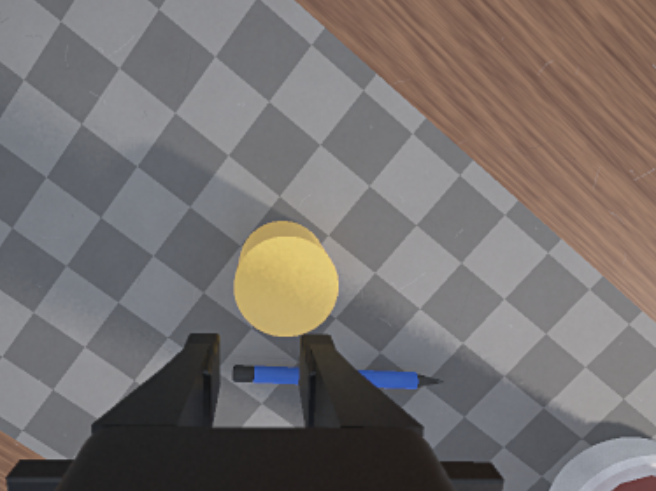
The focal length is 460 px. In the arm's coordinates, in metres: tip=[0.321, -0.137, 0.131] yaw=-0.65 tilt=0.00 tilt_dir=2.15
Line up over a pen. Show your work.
Pen: pixel (290, 377)
Going straight down, the gripper lands at: (261, 310)
Offset right in the picture ≈ 0.017 m
Offset up in the picture ≈ -0.052 m
Picture right, in the arm's axes = (cos(yaw), sin(yaw)) = (cos(-0.65), sin(-0.65)) = (0.796, -0.605)
Picture up, in the arm's axes = (-sin(yaw), cos(yaw)) = (0.605, 0.796)
Move = offset right · picture right + offset up · picture up = 0.017 · (0.796, -0.605) + (-0.052) · (0.605, 0.796) = (-0.018, -0.052) m
New position = tip + move = (0.321, -0.137) + (-0.018, -0.052) = (0.303, -0.189) m
Distance to move = √((-0.018)² + (-0.052)²) = 0.055 m
Already lined up (within 0.02 m)? 0.055 ≥ 0.02, so no
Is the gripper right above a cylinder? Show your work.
Cylinder: pixel (285, 279)
Going straight down, the gripper lands at: (261, 310)
Offset right in the picture ≈ 0.011 m
Offset up in the picture ≈ 0.014 m
Picture right, in the arm's axes = (cos(yaw), sin(yaw)) = (cos(-0.65), sin(-0.65)) = (0.796, -0.605)
Picture up, in the arm's axes = (-sin(yaw), cos(yaw)) = (0.605, 0.796)
Move = offset right · picture right + offset up · picture up = 0.011 · (0.796, -0.605) + 0.014 · (0.605, 0.796) = (0.017, 0.004) m
New position = tip + move = (0.321, -0.137) + (0.017, 0.004) = (0.338, -0.133) m
Distance to move = √(0.017² + 0.004²) = 0.017 m
Lined up (within 0.02 m)? 0.017 < 0.02, so yes
